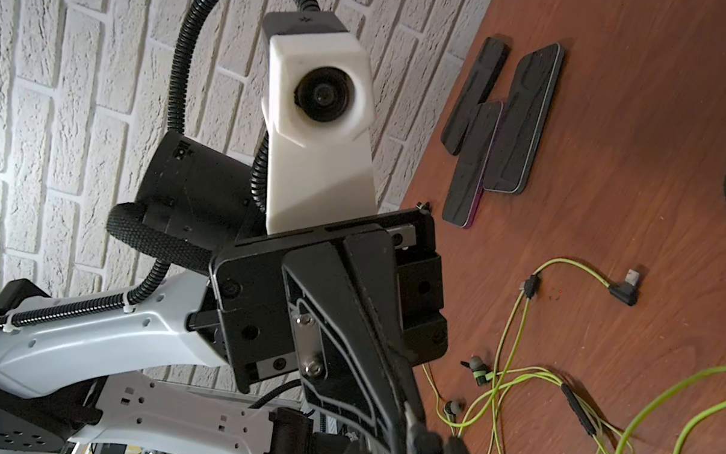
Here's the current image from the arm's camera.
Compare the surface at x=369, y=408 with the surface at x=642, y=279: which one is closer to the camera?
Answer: surface at x=369, y=408
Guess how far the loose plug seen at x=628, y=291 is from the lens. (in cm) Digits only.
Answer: 24.7
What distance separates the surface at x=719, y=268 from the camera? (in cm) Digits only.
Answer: 20.2
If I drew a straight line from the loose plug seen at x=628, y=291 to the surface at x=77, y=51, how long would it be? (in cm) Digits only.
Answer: 72.5
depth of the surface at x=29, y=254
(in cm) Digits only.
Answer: 72.1
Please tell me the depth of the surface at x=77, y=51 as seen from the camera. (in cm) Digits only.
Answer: 61.5
